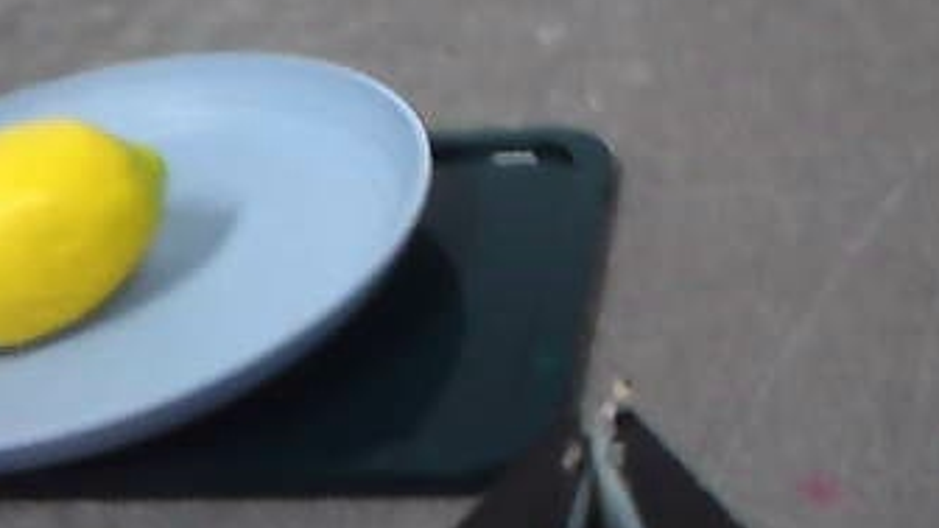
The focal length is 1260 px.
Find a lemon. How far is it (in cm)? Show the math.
Pixel: (20, 230)
Edge pixels: (19, 124), (19, 345)
Span in pixels = 345 - 124 = 221 px
Real span ≈ 6.2 cm
Distance from the camera = focal length × real span / span in pixels = 1260 × 6.2 / 221 = 35.3 cm
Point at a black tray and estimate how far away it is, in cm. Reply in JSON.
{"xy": [490, 314], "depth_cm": 36.1}
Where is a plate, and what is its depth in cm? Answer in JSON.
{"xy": [280, 188], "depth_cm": 41.0}
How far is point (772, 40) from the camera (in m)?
0.494
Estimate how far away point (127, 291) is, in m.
0.377
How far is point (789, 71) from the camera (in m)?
0.470
